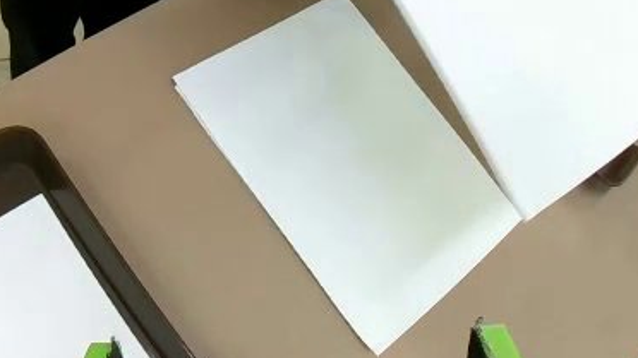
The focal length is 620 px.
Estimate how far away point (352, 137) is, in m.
0.57
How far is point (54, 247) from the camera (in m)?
0.47
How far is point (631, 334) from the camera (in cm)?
56.7
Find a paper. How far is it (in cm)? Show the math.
Position in the image: (359, 170)
Endpoints: (257, 35), (449, 290)
Size in pixels = sqrt((449 - 257)^2 + (290 - 35)^2) = 319 px
Physical size ≈ 30.0 cm
Depth = focal length * physical size / size in pixels = 620 * 30.0 / 319 = 58.3 cm
